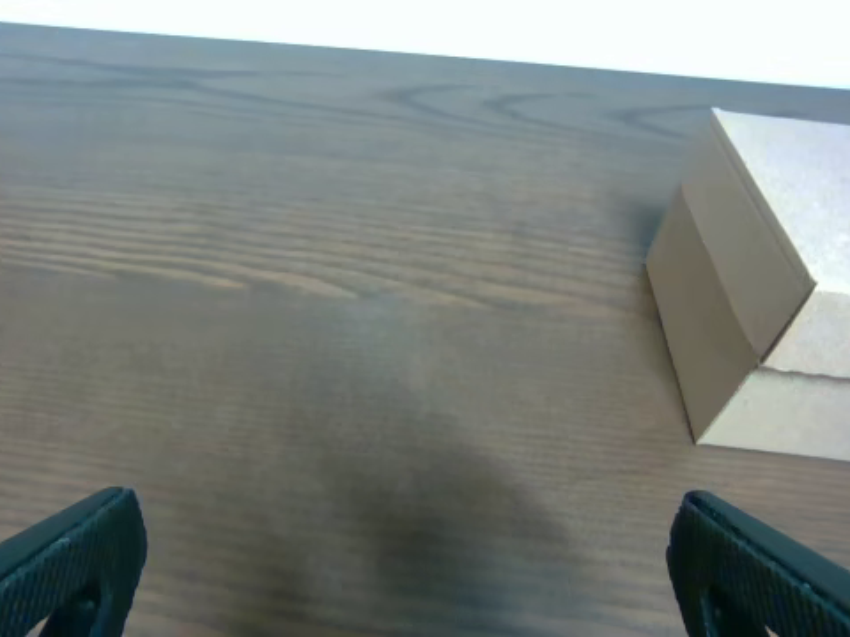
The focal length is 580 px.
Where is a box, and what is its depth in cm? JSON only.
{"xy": [806, 259], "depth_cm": 20.0}
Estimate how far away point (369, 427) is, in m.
0.264
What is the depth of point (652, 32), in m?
0.545
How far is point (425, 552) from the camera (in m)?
0.225
